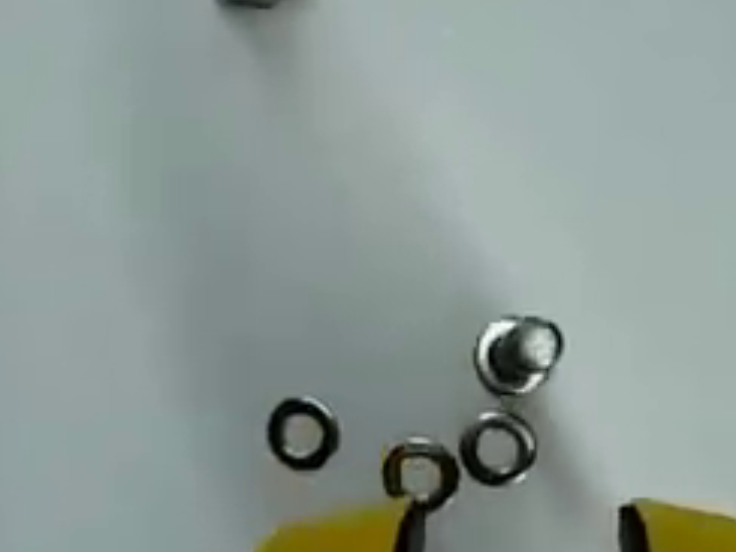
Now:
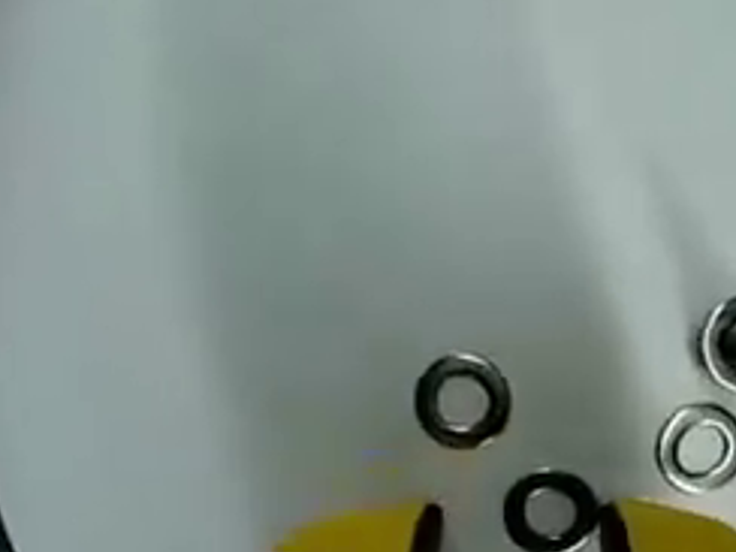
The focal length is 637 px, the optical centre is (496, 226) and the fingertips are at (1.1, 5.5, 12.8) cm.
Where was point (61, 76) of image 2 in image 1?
out of view
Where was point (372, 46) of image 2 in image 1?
[206, 168]
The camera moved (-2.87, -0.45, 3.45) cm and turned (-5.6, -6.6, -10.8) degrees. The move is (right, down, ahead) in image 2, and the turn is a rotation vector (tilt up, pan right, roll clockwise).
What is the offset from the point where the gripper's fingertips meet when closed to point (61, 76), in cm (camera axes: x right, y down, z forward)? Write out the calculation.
Match in image 1: out of view, so can't triangulate
Depth by eye ≈ 14.2 cm
Right of the camera ≈ -12.0 cm
Down from the camera ≈ -4.1 cm
From the fingertips = (right, down, depth) − fingertips = (-12.0, -4.1, 14.2) − (1.1, 5.5, 12.8) = (-13.1, -9.6, 1.4) cm
If I closed now, would that point be between the fingertips? no
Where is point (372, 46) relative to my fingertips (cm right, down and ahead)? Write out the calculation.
Match in image 1: (206, 168)
Lens distortion: too large to triangulate
Depth by eye ≈ 14.0 cm
Right of the camera ≈ -2.8 cm
Down from the camera ≈ -4.1 cm
From the fingertips = (right, down, depth) − fingertips = (-2.8, -4.1, 14.0) − (1.1, 5.5, 12.8) = (-3.9, -9.6, 1.2) cm
If I closed now, would that point be between the fingertips? no
